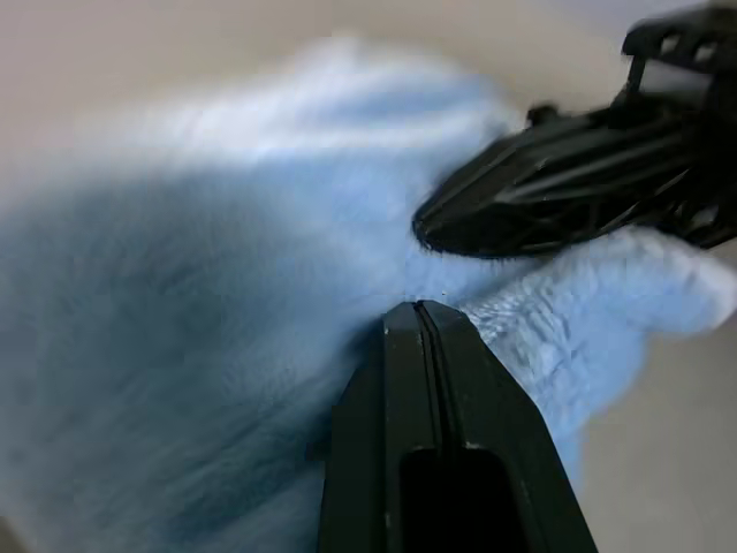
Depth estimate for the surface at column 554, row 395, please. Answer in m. I'd estimate 0.090 metres.
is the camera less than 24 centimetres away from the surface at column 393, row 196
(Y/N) Y
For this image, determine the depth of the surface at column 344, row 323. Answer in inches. Maybe 3.6 inches.
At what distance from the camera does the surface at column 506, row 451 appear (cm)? Close to 5.9 centimetres.
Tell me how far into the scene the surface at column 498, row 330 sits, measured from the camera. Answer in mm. Somewhere near 95 millimetres.
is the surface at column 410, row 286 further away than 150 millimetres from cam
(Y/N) N
